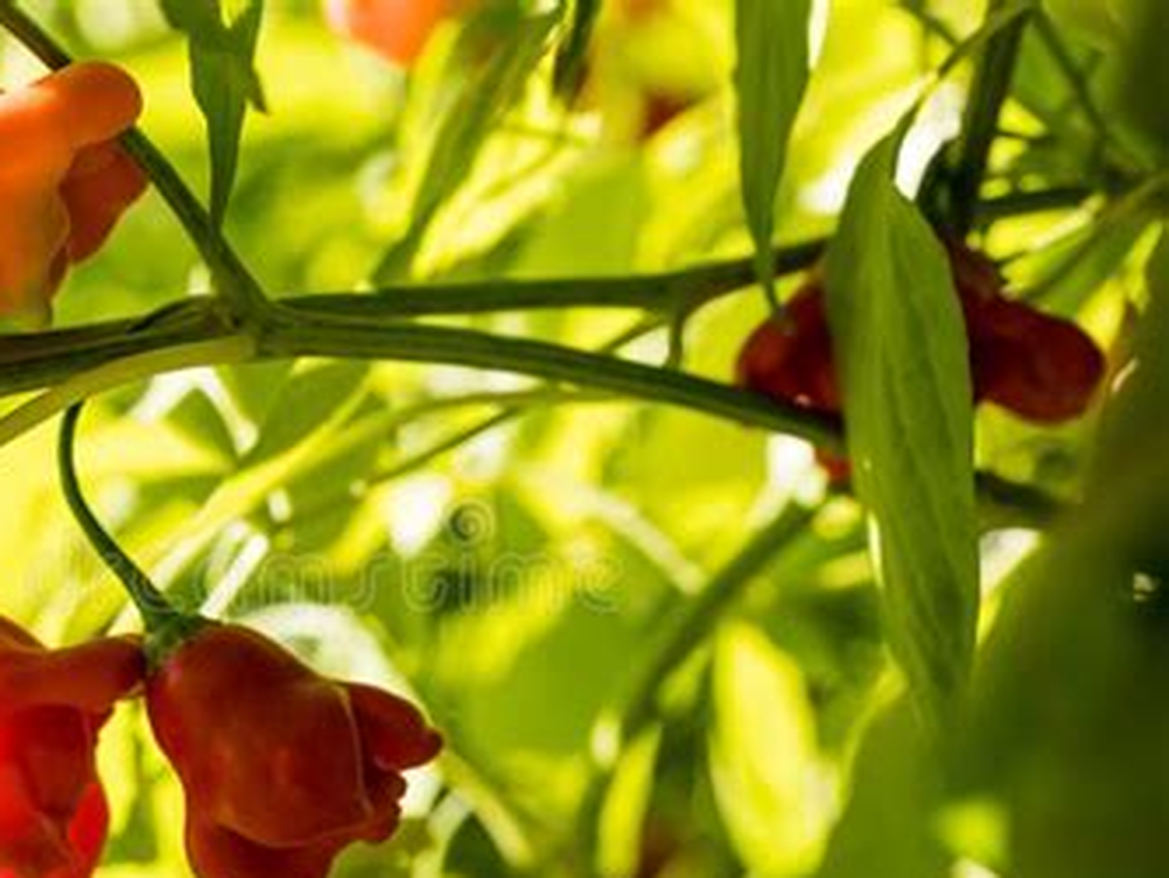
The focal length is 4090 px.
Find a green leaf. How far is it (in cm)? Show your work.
Pixel: (911, 428)
Edge pixels: (876, 148), (946, 729)
Size in pixels = sqrt((946 - 876)^2 + (729 - 148)^2) = 585 px
Actual size ≈ 7.6 cm
Distance = focal length * actual size / size in pixels = 4090 * 7.6 / 585 = 53.1 cm
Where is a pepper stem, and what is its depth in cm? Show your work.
Pixel: (117, 557)
Edge pixels: (57, 432), (173, 648)
Size in pixels = sqrt((173 - 57)^2 + (648 - 432)^2) = 245 px
Actual size ≈ 3.5 cm
Distance = focal length * actual size / size in pixels = 4090 * 3.5 / 245 = 58.4 cm
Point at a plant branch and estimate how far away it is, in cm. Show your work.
Pixel: (544, 369)
Edge pixels: (271, 327), (838, 432)
Size in pixels = sqrt((838 - 271)^2 + (432 - 327)^2) = 577 px
Actual size ≈ 8.1 cm
Distance = focal length * actual size / size in pixels = 4090 * 8.1 / 577 = 57.4 cm
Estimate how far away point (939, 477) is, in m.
0.528
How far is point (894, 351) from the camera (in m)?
0.540
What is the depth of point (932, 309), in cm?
53.6
